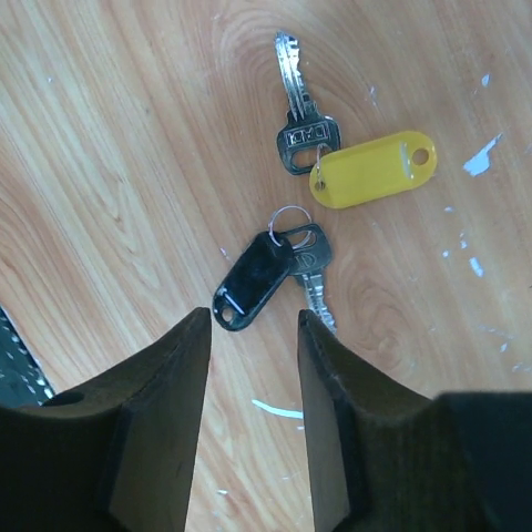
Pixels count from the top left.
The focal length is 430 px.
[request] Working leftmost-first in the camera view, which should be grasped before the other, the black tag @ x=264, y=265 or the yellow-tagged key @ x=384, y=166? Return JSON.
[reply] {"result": "the black tag"}
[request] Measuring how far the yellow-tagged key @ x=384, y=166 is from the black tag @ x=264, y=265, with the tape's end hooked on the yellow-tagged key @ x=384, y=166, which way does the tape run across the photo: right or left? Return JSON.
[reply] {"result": "left"}
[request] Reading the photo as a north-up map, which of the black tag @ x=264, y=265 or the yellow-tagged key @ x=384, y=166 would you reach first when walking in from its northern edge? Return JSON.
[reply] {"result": "the yellow-tagged key"}
